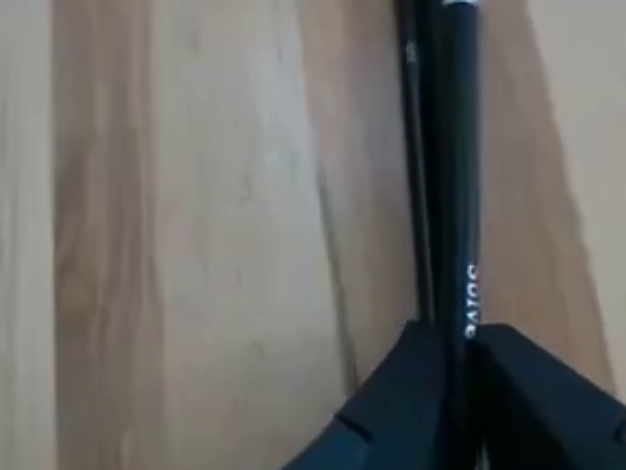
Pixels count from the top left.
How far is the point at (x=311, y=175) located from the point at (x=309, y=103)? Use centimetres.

I'd say 1.0cm.

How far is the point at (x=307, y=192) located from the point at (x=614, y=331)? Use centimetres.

I'd say 4.3cm.

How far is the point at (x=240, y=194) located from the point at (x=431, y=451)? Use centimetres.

I'd say 4.0cm.

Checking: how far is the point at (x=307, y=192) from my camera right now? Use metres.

The depth is 0.090m.

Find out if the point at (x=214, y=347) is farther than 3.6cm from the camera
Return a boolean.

true

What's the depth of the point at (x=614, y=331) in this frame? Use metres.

0.086m, roughly.

